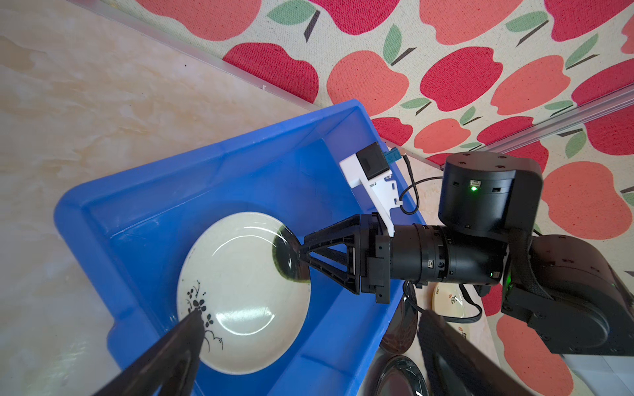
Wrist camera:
The plastic bin @ x=124, y=202: how do the jaws need to move on all three axes to get there, in centimeters? Tell me briefly.
13.3 centimeters to the left, 1.1 centimeters up and 7.9 centimeters forward.

Which way is the white plate @ x=249, y=296 from the gripper, left or right? Tell me briefly.
I'd say left.

What's the depth to the white plate @ x=249, y=296, in centimeters? Tell me briefly.
The depth is 25.0 centimeters.

